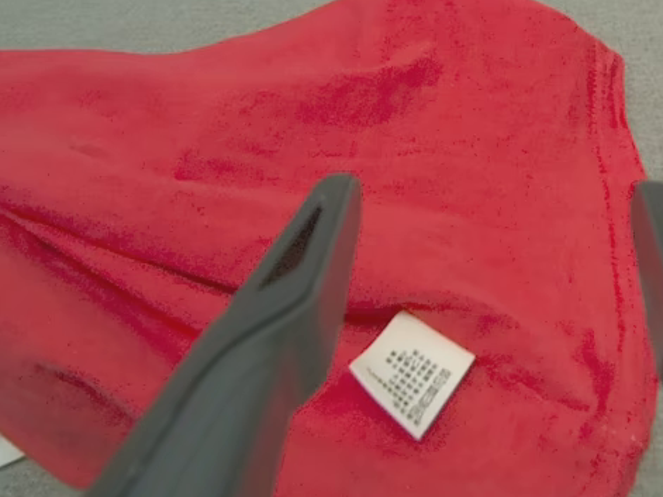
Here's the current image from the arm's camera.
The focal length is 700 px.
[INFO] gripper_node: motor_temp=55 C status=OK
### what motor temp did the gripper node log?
55 C

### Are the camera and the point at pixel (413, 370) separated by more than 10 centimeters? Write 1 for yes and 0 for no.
1

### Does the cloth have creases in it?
Yes, several creases

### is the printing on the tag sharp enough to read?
No, too blurry

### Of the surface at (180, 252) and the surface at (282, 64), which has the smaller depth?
The surface at (180, 252)

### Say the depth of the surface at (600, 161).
23.4 centimeters

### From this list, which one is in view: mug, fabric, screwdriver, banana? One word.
Fabric

